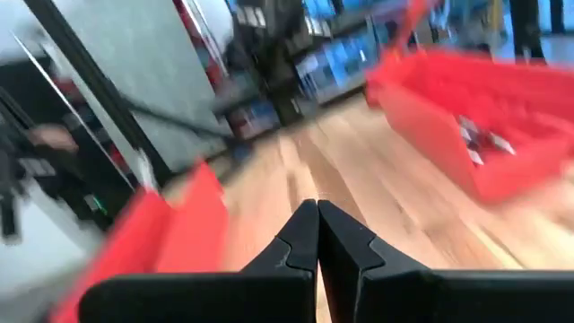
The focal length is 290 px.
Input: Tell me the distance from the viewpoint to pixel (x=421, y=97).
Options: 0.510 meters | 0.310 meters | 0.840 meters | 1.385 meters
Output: 0.510 meters
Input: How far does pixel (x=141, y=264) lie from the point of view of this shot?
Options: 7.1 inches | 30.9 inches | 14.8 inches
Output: 14.8 inches
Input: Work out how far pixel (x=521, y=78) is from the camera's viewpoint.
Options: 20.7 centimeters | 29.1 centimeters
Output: 29.1 centimeters
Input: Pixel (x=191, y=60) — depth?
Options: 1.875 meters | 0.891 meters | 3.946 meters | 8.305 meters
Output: 1.875 meters
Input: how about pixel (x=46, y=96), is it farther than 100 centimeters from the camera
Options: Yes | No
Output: Yes
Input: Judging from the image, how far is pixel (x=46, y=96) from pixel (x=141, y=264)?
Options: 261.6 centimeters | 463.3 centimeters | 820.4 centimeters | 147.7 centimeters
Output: 261.6 centimeters
